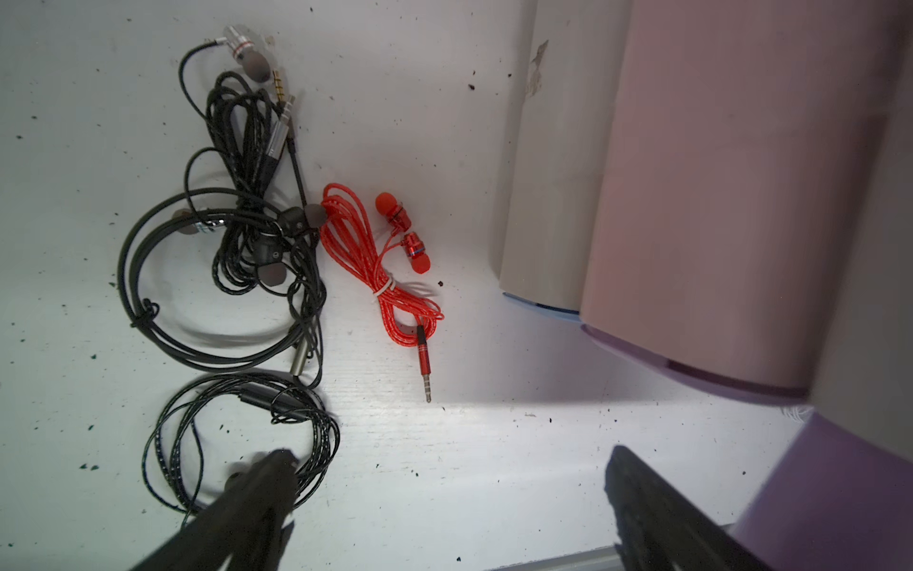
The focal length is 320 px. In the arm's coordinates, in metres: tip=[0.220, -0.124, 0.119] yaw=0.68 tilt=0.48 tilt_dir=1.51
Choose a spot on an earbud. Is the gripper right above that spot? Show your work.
Earbud: at (388, 207)
Spot straight below the gripper: (391, 346)
Offset right in the picture ≈ -0.001 m
Offset up in the picture ≈ 0.080 m
Picture right, in the arm's axes = (cos(yaw), sin(yaw)) = (cos(0.68), sin(0.68)) = (0.778, 0.629)
Picture up, in the arm's axes = (-sin(yaw), cos(yaw)) = (-0.629, 0.778)
Move = offset right × picture right + offset up × picture up = -0.001 × (0.778, 0.629) + 0.080 × (-0.629, 0.778) = (-0.051, 0.062) m
Target = tip + move = (0.220, -0.124) + (-0.051, 0.062) = (0.169, -0.062) m
Distance to move = √((-0.051)² + 0.062²) = 0.080 m
Lined up (within 0.02 m)? 0.080 ≥ 0.02, so no
